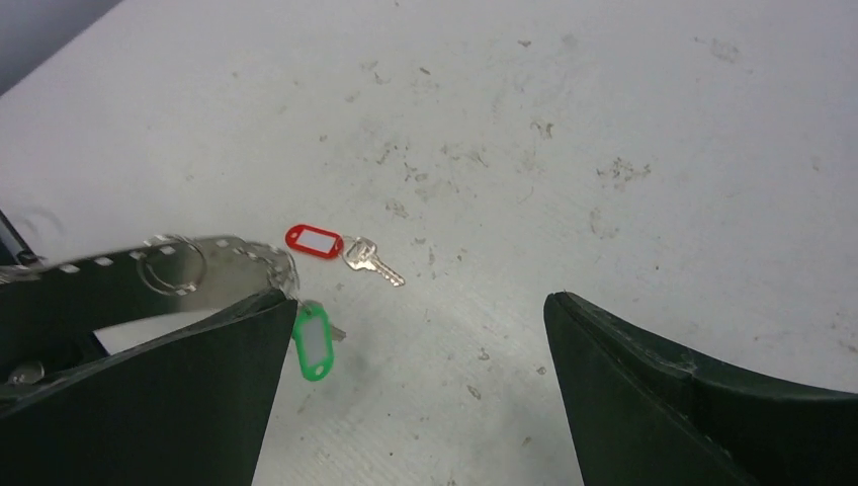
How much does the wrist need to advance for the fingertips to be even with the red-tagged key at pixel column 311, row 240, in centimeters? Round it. 14 centimeters
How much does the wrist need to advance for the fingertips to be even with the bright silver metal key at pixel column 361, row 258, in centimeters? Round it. 12 centimeters
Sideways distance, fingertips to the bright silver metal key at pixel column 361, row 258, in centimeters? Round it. left by 4 centimeters
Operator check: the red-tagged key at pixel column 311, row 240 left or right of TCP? left
